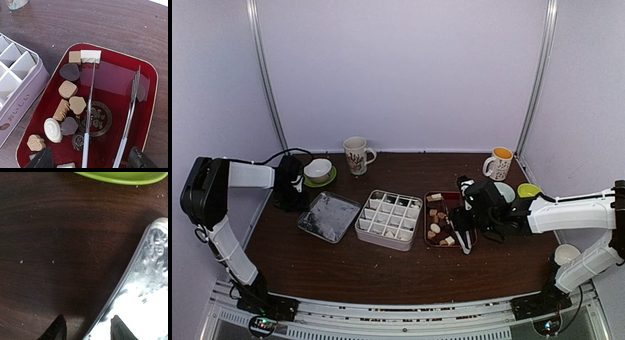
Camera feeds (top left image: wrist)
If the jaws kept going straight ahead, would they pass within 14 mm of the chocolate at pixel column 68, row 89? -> no
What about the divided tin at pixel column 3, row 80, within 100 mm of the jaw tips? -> no
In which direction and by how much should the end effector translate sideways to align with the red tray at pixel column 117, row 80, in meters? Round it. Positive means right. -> 0.05
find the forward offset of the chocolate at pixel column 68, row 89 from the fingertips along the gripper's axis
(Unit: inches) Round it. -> 5
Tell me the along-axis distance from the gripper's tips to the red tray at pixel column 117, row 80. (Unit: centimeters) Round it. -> 15
